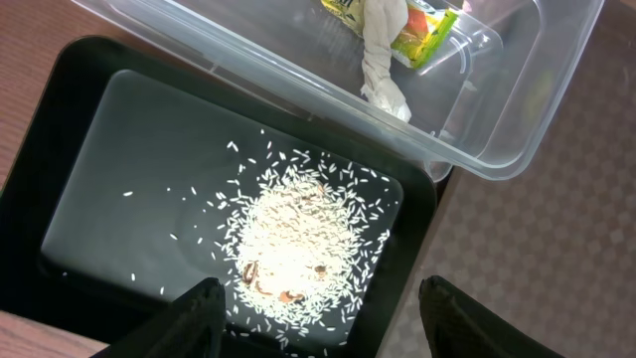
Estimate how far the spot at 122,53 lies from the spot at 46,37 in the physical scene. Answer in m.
Around 0.076 m.
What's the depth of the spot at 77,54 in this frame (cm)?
Looks like 21.0 cm.
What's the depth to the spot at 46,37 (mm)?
It's about 243 mm away.
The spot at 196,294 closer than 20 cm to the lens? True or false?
true
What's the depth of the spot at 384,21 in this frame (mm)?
236 mm, roughly.
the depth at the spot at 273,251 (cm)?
I'd estimate 25.8 cm.
